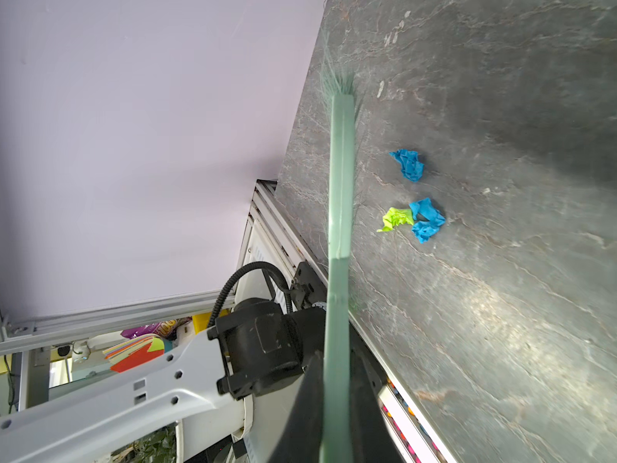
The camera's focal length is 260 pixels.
Relative to the spot at pixel (x=457, y=213), how far back does the spot at pixel (x=120, y=17) sit? Round it. -> 13 cm
I wonder if the spot at pixel (x=80, y=54) is further away from the camera than the spot at pixel (x=514, y=269). -> yes
What's the camera's distance to the spot at pixel (x=296, y=203)? Round it. -> 44 cm
How far does the camera sit from the spot at pixel (x=408, y=122)? Round it. -> 25 cm
Now find how far the spot at pixel (x=80, y=54) is from the spot at pixel (x=296, y=203). Round it. -> 33 cm
